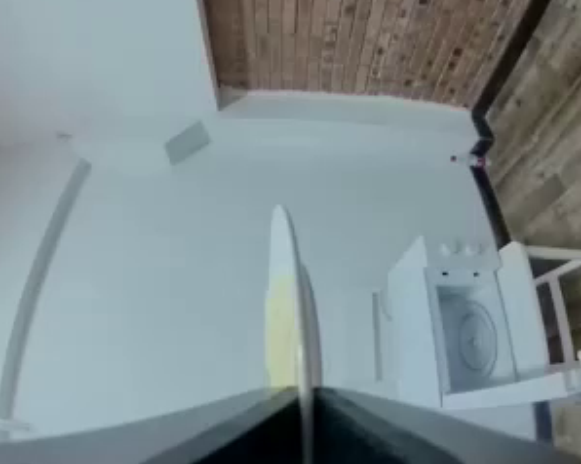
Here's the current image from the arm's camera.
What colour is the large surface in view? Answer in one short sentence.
The large surface is white.
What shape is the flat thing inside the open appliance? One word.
Round
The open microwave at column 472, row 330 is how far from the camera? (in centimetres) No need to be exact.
approximately 78 cm
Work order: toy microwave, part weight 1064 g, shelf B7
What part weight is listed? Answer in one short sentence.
The listed part weight is 1064 g.
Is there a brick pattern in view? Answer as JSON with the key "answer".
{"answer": "yes"}
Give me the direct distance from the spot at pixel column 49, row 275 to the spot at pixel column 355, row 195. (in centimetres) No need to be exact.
approximately 136 cm
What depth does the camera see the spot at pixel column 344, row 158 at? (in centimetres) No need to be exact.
approximately 135 cm
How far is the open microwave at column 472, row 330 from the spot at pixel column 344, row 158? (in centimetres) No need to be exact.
approximately 91 cm
